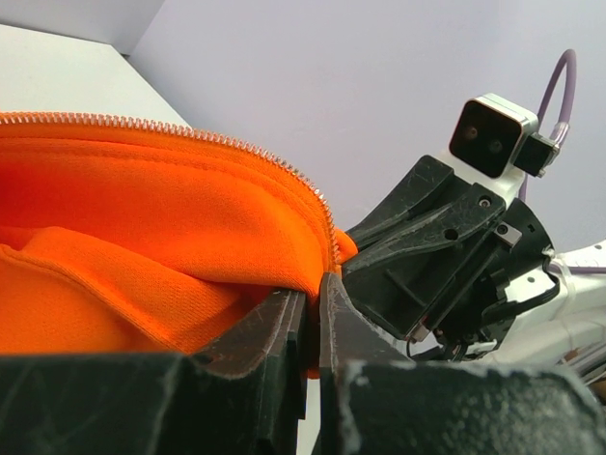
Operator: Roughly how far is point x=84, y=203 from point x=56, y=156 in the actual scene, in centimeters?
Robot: 1.6
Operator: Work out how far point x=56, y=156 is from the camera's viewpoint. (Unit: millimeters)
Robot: 129
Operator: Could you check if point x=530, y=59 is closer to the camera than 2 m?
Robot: Yes.
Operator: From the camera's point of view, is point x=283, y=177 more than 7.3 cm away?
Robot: Yes.
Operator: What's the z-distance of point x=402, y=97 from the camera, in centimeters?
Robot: 73.3
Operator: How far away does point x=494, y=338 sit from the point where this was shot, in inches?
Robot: 13.9
